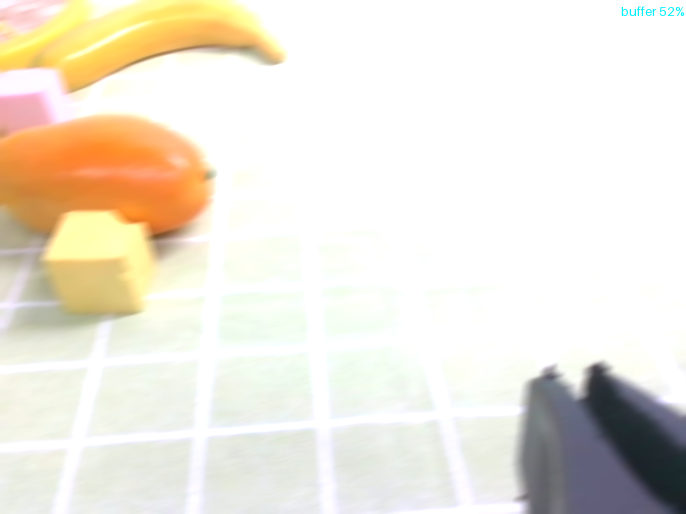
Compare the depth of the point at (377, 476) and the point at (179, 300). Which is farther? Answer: the point at (179, 300)
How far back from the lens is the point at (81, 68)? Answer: 18.5 in
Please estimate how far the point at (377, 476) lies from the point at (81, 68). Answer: 14.7 in
